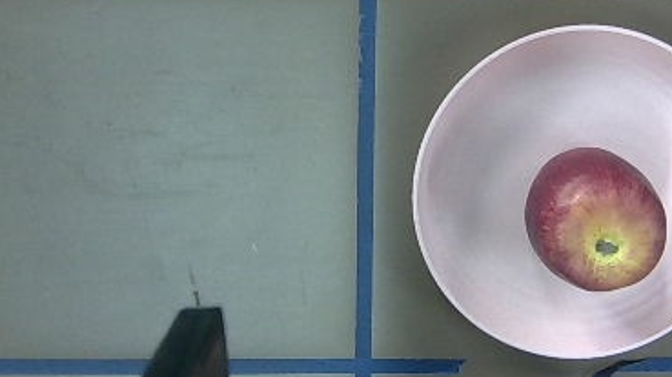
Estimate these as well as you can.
- Is the apple near (x=596, y=223) closest to the right or left edge of the photo?
= right
- If claim one is that the apple near (x=596, y=223) is narrower than the bowl near (x=612, y=88) and claim two is that the apple near (x=596, y=223) is wider than the bowl near (x=612, y=88), which is mistaken, claim two or claim one?
= claim two
- Which way should the wrist camera pan, right or left, to push the bowl near (x=612, y=88) out of the image soonest?
= left
